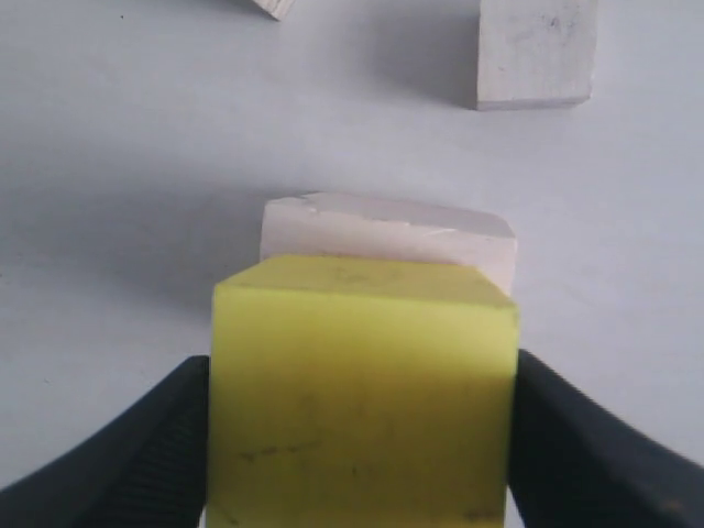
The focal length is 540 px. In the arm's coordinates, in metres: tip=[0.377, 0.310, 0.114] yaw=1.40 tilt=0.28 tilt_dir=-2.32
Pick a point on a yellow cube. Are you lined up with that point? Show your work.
Yellow cube: pixel (363, 385)
Spot straight below the gripper: (357, 395)
Offset right in the image ≈ 0.004 m
Offset up in the image ≈ 0.011 m
Image right, in the arm's axes = (cos(yaw), sin(yaw)) = (cos(1.40), sin(1.40)) = (0.170, 0.985)
Image up, in the arm's axes = (-sin(yaw), cos(yaw)) = (-0.985, 0.170)
Move = offset right × image right + offset up × image up = 0.004 × (0.170, 0.985) + 0.011 × (-0.985, 0.170) = (-0.010, 0.006) m
Goal = tip + move = (0.377, 0.310) + (-0.010, 0.006) = (0.367, 0.316) m
Distance to move = √((-0.010)² + 0.006²) = 0.012 m
Lined up (within 0.02 m)? 0.012 < 0.02, so yes
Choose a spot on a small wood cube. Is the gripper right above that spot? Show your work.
Small wood cube: pixel (538, 48)
Spot straight below the gripper: (357, 395)
Offset right in the image ≈ 0.041 m
Offset up in the image ≈ 0.087 m
Image right, in the arm's axes = (cos(yaw), sin(yaw)) = (cos(1.40), sin(1.40)) = (0.170, 0.985)
Image up, in the arm's axes = (-sin(yaw), cos(yaw)) = (-0.985, 0.170)
Move = offset right × image right + offset up × image up = 0.041 × (0.170, 0.985) + 0.087 × (-0.985, 0.170) = (-0.079, 0.055) m
Goal = tip + move = (0.377, 0.310) + (-0.079, 0.055) = (0.298, 0.365) m
Distance to move = √((-0.079)² + 0.055²) = 0.096 m
Lined up (within 0.02 m)? 0.096 ≥ 0.02, so no
